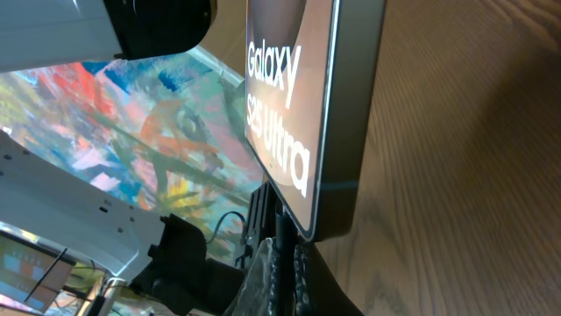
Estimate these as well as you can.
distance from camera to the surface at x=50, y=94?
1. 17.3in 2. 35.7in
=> 2. 35.7in
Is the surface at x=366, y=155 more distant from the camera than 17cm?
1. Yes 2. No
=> 1. Yes
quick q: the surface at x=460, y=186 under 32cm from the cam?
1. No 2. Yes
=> 2. Yes
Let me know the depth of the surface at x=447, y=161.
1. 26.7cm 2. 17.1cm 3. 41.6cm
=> 1. 26.7cm
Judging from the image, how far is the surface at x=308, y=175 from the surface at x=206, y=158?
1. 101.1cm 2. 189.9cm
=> 1. 101.1cm
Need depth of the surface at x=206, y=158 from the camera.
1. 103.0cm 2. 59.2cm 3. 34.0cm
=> 1. 103.0cm
